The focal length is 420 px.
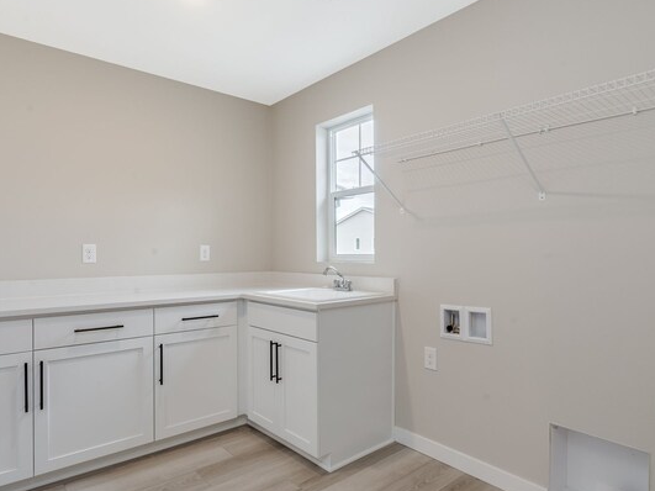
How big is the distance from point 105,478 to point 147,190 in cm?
172

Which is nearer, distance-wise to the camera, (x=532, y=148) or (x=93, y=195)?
(x=532, y=148)

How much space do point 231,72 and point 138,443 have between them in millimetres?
2350

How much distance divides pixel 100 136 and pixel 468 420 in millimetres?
2698

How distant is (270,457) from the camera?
7.34 ft

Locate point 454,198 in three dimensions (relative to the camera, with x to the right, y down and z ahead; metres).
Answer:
(0.65, -0.24, 2.19)

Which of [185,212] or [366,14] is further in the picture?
[185,212]

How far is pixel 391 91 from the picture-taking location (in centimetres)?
252

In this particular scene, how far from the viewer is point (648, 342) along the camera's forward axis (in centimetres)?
157

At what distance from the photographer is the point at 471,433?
2.10 meters

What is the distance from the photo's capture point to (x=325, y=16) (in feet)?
7.26

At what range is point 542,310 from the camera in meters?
1.86

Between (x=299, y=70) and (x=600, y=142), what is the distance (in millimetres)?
1873

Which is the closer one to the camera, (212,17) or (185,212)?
(212,17)

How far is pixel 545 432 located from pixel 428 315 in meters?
0.75

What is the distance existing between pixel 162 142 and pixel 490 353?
2438mm

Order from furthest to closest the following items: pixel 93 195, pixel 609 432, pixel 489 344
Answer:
1. pixel 93 195
2. pixel 489 344
3. pixel 609 432

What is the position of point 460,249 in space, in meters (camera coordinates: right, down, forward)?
(0.68, 0.02, 2.16)

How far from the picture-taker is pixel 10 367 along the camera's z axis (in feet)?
5.91

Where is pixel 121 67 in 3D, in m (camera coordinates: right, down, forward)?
(-1.34, -1.15, 2.69)

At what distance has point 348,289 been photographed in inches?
103

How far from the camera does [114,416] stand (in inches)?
82.1

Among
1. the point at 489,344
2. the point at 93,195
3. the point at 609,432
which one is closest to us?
the point at 609,432
